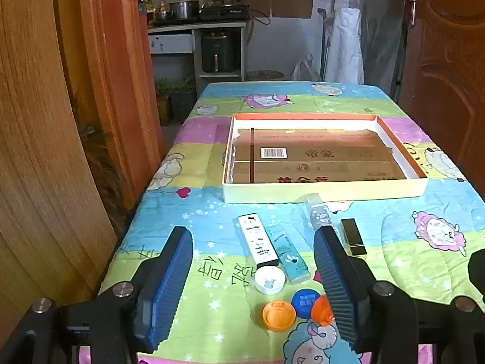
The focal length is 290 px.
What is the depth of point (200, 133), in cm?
56.5
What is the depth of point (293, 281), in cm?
27.5
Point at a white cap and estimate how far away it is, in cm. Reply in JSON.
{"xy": [270, 279], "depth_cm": 27.3}
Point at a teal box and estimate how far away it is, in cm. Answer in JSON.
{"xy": [292, 252], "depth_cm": 30.3}
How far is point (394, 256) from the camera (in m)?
0.298
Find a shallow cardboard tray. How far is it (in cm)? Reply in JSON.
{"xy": [323, 191], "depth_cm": 37.7}
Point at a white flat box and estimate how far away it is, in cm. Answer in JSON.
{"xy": [256, 238], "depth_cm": 32.3}
